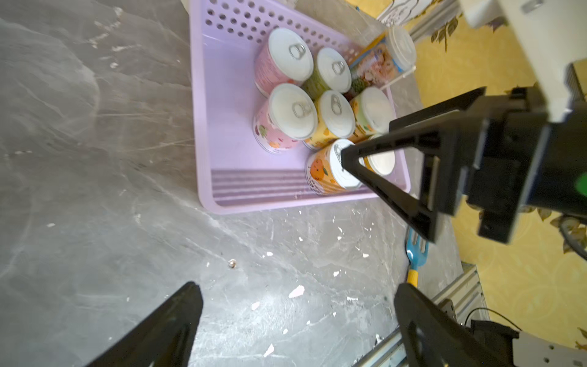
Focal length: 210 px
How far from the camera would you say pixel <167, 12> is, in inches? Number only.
10.8
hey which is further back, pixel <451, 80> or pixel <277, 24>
pixel <451, 80>
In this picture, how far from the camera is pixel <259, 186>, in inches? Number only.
11.6
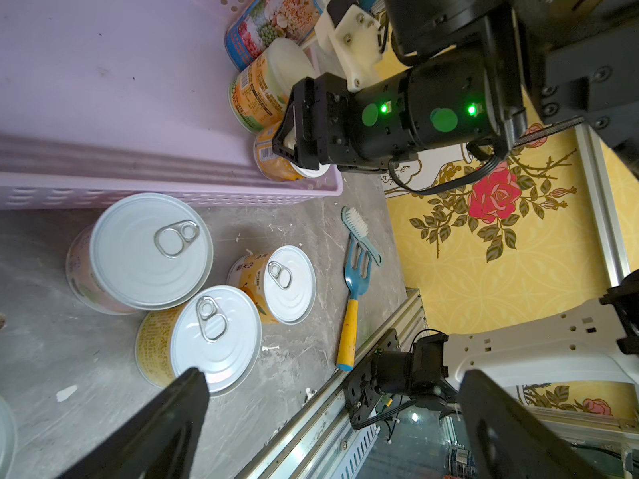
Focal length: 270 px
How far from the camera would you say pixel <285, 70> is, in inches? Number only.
11.6
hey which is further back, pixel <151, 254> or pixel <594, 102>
pixel <151, 254>
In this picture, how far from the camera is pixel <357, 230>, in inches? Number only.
20.1
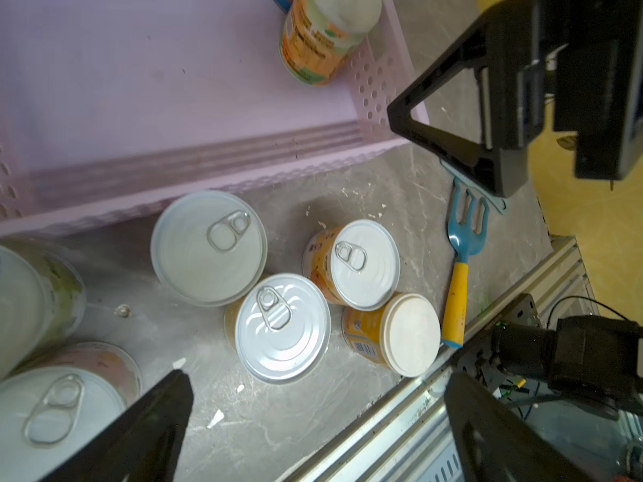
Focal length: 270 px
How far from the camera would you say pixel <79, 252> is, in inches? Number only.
7.8
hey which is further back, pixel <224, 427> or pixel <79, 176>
pixel <224, 427>
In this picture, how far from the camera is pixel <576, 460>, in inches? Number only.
18.4
